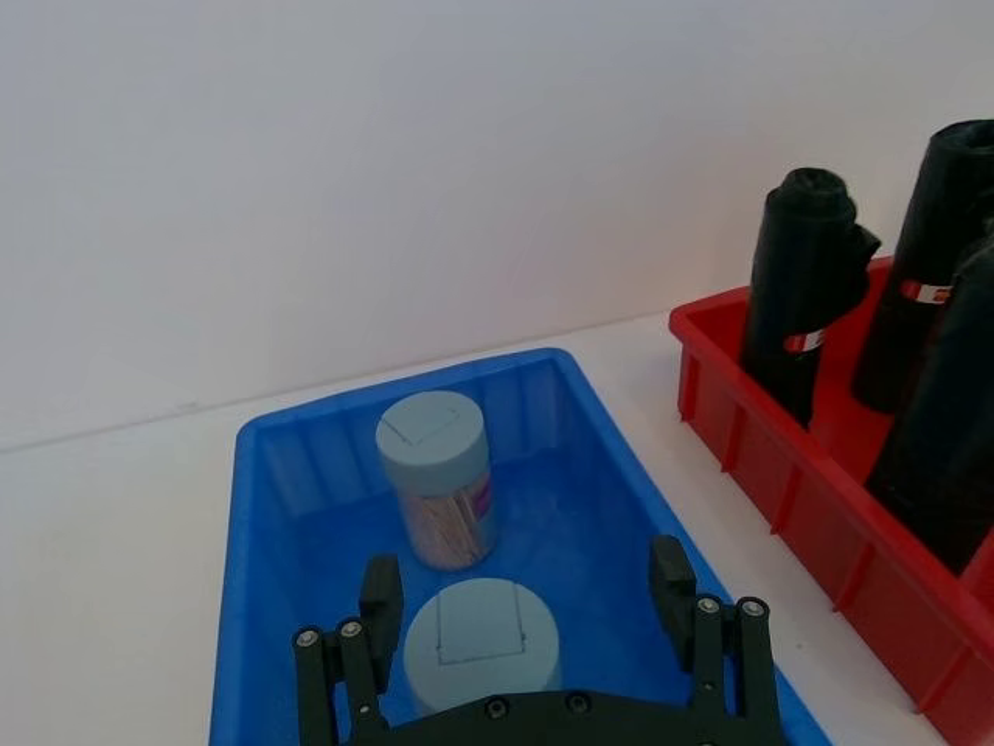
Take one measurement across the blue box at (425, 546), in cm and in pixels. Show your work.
Physical span ≈ 17.4 cm
Edge pixels: (225, 568), (676, 519)
Apparent span = √((676 − 225)² + (568 − 519)²) = 454 px
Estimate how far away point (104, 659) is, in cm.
28.7
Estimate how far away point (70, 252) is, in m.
0.345
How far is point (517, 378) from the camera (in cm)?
33.1
